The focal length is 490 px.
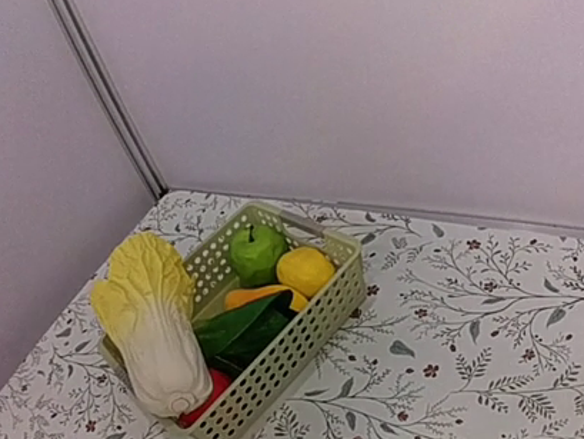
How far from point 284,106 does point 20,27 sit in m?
0.482

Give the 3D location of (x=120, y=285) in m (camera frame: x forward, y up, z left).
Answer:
(0.502, -0.069, 0.185)

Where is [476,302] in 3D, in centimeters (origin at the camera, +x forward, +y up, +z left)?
(53.8, -9.7, -21.6)

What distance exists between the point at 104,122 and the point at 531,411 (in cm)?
84.9

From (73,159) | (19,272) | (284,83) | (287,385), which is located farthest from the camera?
(73,159)

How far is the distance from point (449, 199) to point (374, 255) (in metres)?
0.133

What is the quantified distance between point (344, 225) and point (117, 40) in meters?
0.495

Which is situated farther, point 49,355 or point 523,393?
point 49,355

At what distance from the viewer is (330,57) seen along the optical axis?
1.975ft

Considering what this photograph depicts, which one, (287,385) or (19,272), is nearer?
(287,385)

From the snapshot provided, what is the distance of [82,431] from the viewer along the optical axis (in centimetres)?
56.7

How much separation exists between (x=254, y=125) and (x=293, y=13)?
0.210 meters

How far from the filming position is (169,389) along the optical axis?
0.422 m

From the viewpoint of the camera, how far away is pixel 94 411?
0.589 metres

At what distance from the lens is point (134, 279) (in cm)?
50.7

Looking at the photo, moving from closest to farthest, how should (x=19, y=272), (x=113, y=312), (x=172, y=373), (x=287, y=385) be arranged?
1. (x=172, y=373)
2. (x=113, y=312)
3. (x=287, y=385)
4. (x=19, y=272)

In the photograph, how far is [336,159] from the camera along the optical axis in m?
0.716

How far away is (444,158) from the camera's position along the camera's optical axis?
0.618 m

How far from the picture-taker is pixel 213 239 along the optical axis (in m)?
0.657

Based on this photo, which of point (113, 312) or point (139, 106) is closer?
point (113, 312)

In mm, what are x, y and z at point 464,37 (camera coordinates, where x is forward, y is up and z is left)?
(493, 204, -189)

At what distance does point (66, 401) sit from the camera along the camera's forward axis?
0.617 m

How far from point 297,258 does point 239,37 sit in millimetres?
316
